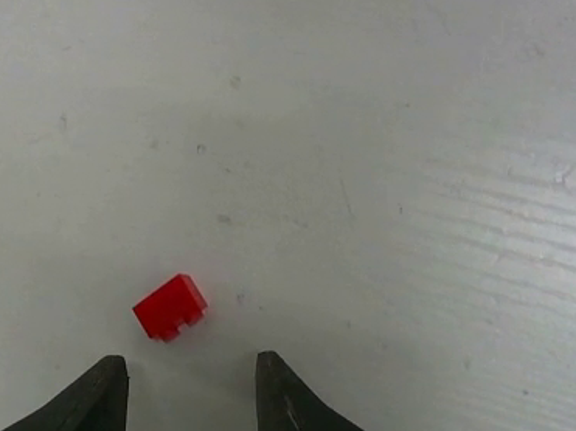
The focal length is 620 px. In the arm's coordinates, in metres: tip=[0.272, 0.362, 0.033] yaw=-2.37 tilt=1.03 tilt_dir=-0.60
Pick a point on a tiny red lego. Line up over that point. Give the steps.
Tiny red lego: pixel (171, 306)
Where the gripper would land: (205, 367)
Offset right in the picture: about -0.007 m
Offset up in the picture: about 0.015 m
Picture right, in the arm's axes = (cos(yaw), sin(yaw)) = (cos(-2.37), sin(-2.37)) = (-0.717, -0.697)
Picture up, in the arm's axes = (-sin(yaw), cos(yaw)) = (0.697, -0.717)
Move = offset right * picture right + offset up * picture up = -0.007 * (-0.717, -0.697) + 0.015 * (0.697, -0.717) = (0.015, -0.006) m
New position = tip + move = (0.272, 0.362) + (0.015, -0.006) = (0.287, 0.356) m
Distance to move = sqrt(0.015^2 + (-0.006)^2) = 0.016 m
Lined up before the move (within 0.02 m)? 0.016 < 0.02, so yes
